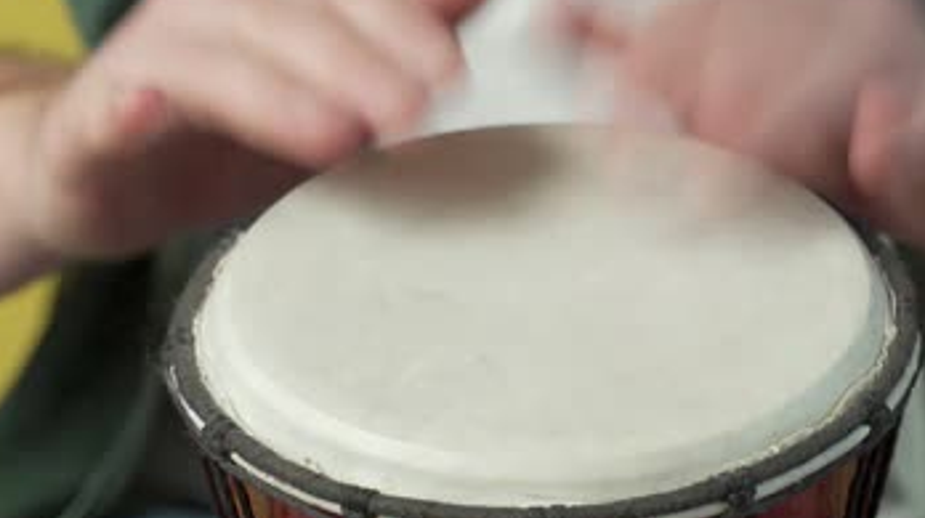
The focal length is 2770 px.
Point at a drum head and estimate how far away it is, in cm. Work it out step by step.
Location: (540, 322)
Edges: (184, 333), (907, 306)
Apparent span = √((907 − 184)² + (333 − 306)²) = 724 px
Real span ≈ 21.0 cm
Depth = focal length × real span / apparent span = 2770 × 21.0 / 724 = 80.3 cm
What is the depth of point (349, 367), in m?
0.786
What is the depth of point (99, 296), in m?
1.057
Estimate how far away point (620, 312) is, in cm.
80.4
